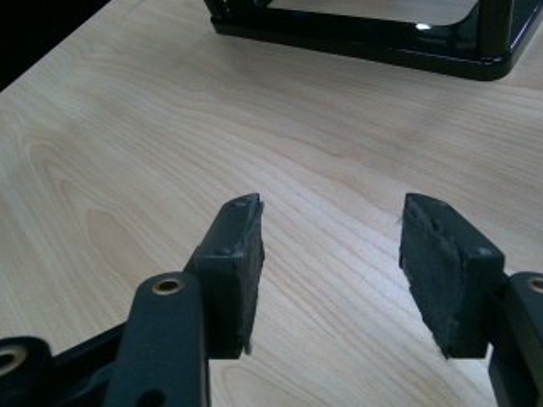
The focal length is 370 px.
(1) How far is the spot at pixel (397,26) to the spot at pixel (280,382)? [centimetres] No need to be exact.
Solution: About 23cm
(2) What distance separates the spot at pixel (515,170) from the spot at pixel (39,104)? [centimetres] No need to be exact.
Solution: About 46cm
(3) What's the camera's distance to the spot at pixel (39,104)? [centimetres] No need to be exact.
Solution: About 43cm
